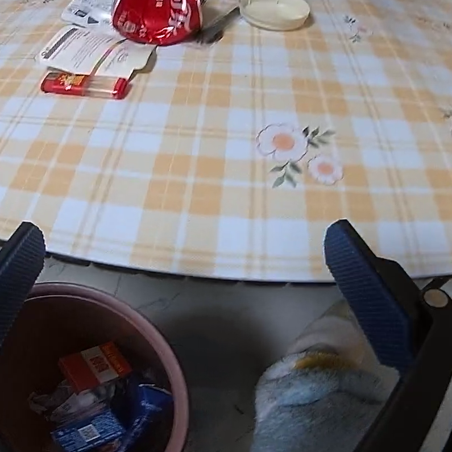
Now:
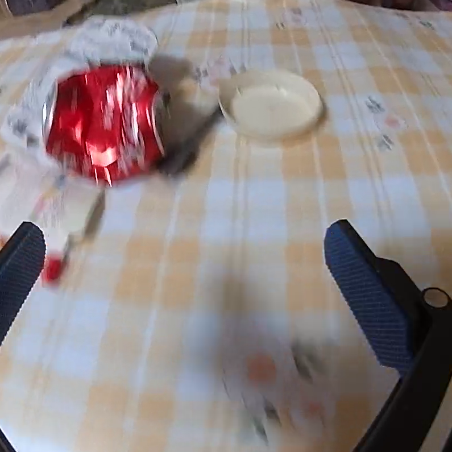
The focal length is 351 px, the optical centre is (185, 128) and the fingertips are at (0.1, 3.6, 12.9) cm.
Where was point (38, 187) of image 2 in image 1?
[105, 44]
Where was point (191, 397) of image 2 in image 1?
[236, 156]
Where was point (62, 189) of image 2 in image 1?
[124, 45]
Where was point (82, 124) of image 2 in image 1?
[143, 2]
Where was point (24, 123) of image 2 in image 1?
[84, 11]
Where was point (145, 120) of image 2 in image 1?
out of view
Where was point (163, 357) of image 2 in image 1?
[212, 130]
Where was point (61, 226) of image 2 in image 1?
[126, 64]
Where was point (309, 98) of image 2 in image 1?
[302, 8]
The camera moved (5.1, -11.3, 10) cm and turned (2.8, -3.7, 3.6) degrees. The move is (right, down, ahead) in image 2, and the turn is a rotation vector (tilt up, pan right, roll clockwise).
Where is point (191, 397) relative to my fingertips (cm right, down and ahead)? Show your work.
Match in image 1: (236, 156)
Lens distortion: too large to triangulate
Depth ≈ 14.6 cm
Right of the camera ≈ 0.3 cm
Down from the camera ≈ 14.3 cm
From the fingertips = (right, down, depth) - fingertips = (0.3, 14.3, 14.6) - (0.1, 3.6, 12.9) = (0.2, 10.7, 1.7) cm
Would the fingertips close on that exact spot? no
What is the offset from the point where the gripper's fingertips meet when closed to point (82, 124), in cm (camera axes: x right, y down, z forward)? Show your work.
Match in image 1: (143, 2)
Lens distortion: too large to triangulate
Depth ≈ 27.3 cm
Right of the camera ≈ -8.3 cm
Down from the camera ≈ -0.3 cm
From the fingertips = (right, down, depth) - fingertips = (-8.3, -0.3, 27.3) - (0.1, 3.6, 12.9) = (-8.4, -3.9, 14.4) cm
Would the fingertips close on that exact spot? no
